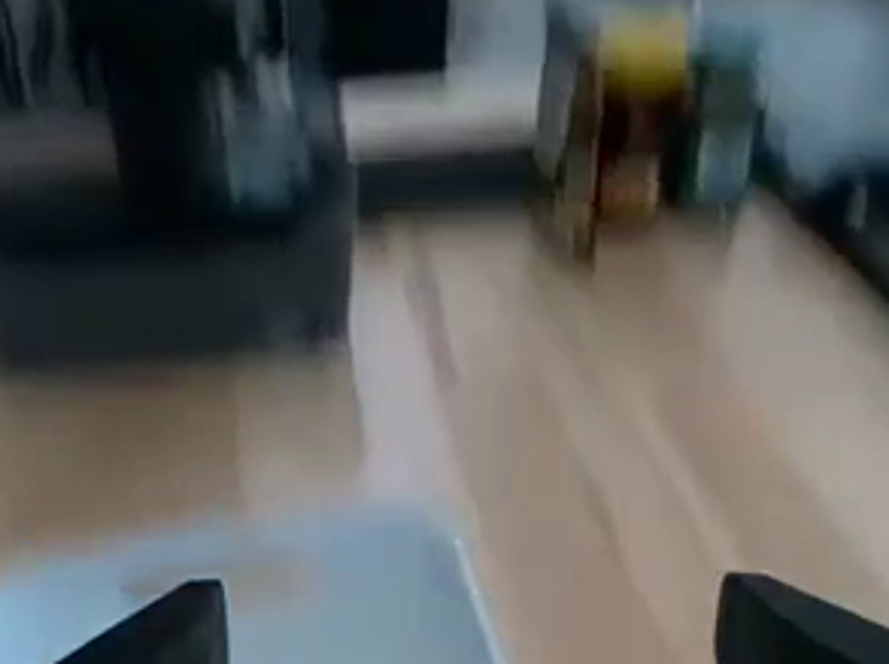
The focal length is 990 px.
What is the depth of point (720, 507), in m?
0.402
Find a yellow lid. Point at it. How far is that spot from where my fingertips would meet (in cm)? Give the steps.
Where the fingertips would meet: pixel (466, 621), depth ≈ 10.9 cm
Yellow lid: pixel (641, 37), depth ≈ 50.6 cm
Ahead = object depth - fingertip depth = 50.6 - 10.9 = 39.7 cm
Right of the fingertips ≈ 12.9 cm
Down from the fingertips ≈ -23.3 cm
Distance = sqrt(ahead^2 + right^2 + down^2) = sqrt(39.7^2 + 12.9^2 + (-23.3)^2) = 47.8 cm
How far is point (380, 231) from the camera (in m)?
0.589
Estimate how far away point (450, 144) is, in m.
0.656
